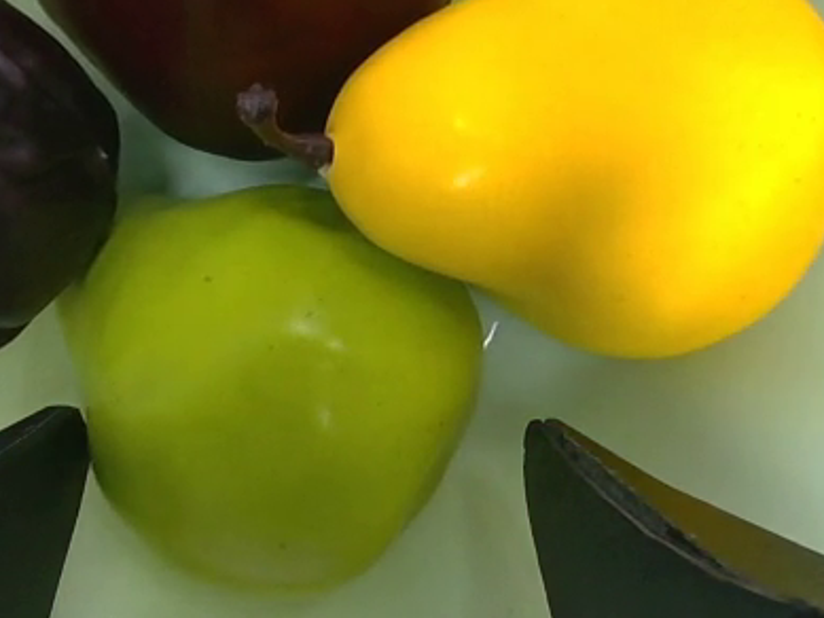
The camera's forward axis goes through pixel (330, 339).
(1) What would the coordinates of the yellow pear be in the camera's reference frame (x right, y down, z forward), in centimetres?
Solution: 3.9, -3.0, 11.4
